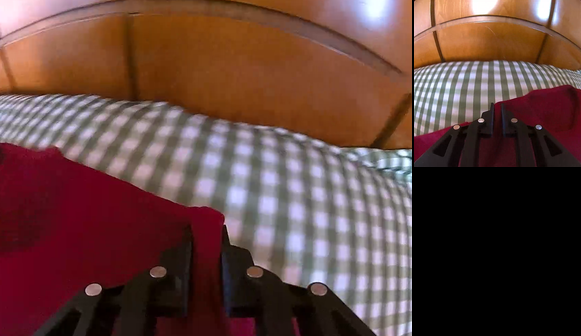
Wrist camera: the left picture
**The bedcover at pixel (x=306, y=207) is how far from the camera? Reply in plain English.**
The bedcover at pixel (x=306, y=207) appears at a camera distance of 16.9 centimetres.

**Can you tell how far the spot at (x=234, y=165) is from the camera? Reply in plain English.**
The range from the camera to the spot at (x=234, y=165) is 18.8 centimetres.

**Give an estimate of the distance between the bedcover at pixel (x=306, y=207) and the spot at (x=300, y=121). Reply in plain English.**
The distance from the bedcover at pixel (x=306, y=207) to the spot at (x=300, y=121) is 16.2 centimetres.

**For the spot at (x=187, y=265) and the spot at (x=161, y=178), whose distance to the camera is larger? Reply in plain English.**
In terms of distance to the camera, between the spot at (x=187, y=265) and the spot at (x=161, y=178) the larger belongs to the spot at (x=161, y=178).

**How far away from the viewer does the spot at (x=238, y=273) sit? Reply in plain English.**
From the lens, the spot at (x=238, y=273) is about 7.8 centimetres away.

**In this image, is the spot at (x=300, y=121) over 17 centimetres away from the camera?**
yes

**depth of the spot at (x=326, y=120)
Reply in plain English.**
From where the picture was taken, the spot at (x=326, y=120) is about 26.7 centimetres away.

